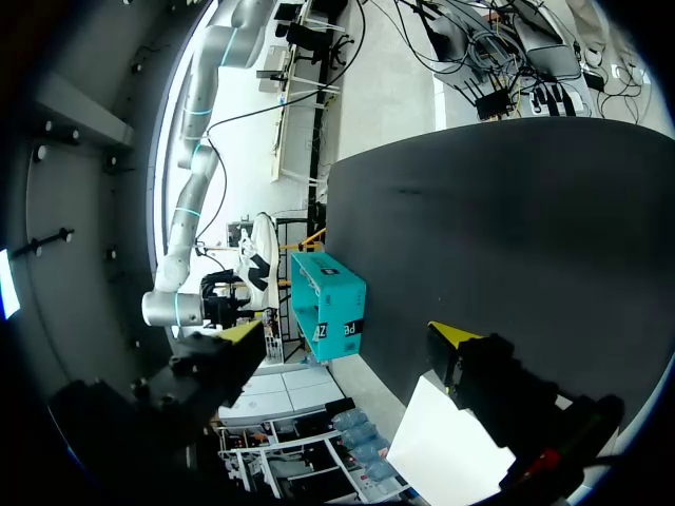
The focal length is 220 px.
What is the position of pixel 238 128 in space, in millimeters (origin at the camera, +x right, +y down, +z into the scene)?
(-1649, -1824, 2808)

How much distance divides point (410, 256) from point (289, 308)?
11.697 feet

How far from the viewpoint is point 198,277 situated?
294.9cm

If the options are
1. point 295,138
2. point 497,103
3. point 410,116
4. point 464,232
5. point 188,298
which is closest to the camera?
point 464,232

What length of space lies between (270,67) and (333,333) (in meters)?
3.994

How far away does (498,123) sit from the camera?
26.5cm

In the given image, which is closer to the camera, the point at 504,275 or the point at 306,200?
the point at 504,275

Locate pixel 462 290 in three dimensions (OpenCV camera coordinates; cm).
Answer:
(21.9, 8.4, 36.8)

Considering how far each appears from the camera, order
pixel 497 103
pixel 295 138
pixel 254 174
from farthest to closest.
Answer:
pixel 295 138, pixel 254 174, pixel 497 103

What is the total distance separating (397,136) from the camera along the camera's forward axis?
167.5 cm

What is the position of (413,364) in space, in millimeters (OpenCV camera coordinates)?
(172, 299, 482)

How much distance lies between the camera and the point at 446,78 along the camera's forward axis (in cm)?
78.1

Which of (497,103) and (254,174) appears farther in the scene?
(254,174)

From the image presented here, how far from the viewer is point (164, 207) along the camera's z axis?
247.1 cm

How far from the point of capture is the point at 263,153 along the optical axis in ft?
10.072

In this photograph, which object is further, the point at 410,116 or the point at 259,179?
the point at 259,179

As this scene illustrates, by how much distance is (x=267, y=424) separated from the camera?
83.95 inches

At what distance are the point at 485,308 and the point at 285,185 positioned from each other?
11.185 ft

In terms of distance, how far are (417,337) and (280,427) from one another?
3.043 meters

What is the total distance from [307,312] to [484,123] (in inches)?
38.81

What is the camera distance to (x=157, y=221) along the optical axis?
2.288 metres

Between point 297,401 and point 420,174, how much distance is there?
327.7 cm

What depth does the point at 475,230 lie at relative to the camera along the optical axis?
0.341 meters
